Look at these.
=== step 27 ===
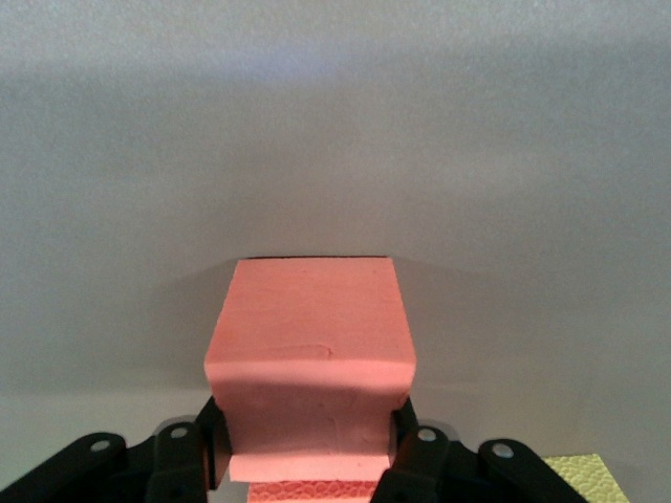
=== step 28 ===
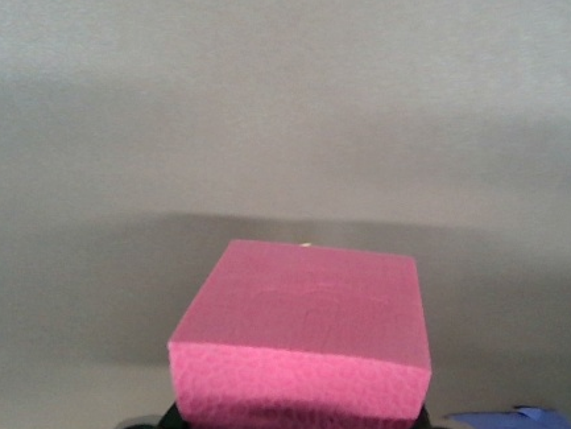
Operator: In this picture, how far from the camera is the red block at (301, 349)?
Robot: Close to 11.3 centimetres.
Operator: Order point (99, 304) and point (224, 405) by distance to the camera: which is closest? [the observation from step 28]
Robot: Point (224, 405) is in front.
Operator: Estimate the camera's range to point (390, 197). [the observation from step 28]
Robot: It's about 23.0 centimetres away.
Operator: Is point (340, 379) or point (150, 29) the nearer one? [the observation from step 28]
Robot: That would be point (340, 379).
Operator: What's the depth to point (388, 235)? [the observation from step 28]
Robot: I'd estimate 23.5 centimetres.
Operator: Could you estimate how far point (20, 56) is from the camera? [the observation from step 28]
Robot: 21.4 centimetres, roughly.
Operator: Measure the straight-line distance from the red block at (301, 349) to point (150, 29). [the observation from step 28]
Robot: Estimated: 15.4 centimetres.
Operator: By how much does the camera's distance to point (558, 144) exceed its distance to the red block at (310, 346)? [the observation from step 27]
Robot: Depth difference is 2.1 centimetres.
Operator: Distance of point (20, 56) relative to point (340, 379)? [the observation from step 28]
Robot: Looks like 18.4 centimetres.
